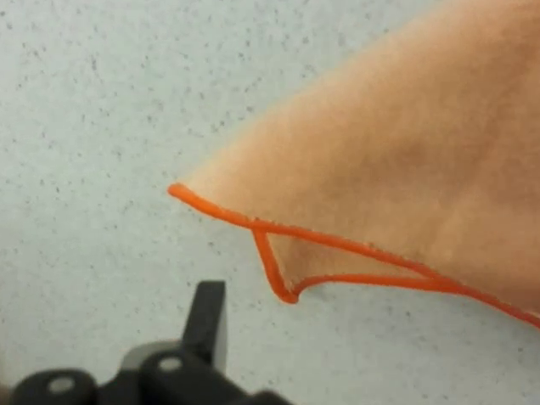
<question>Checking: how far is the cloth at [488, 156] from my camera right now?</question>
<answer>about 20.8cm</answer>
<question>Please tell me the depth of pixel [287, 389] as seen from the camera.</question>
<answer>about 31.1cm</answer>
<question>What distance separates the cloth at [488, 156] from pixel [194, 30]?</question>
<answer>about 12.1cm</answer>
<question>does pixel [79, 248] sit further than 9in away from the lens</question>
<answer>yes</answer>
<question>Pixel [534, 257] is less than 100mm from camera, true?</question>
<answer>no</answer>
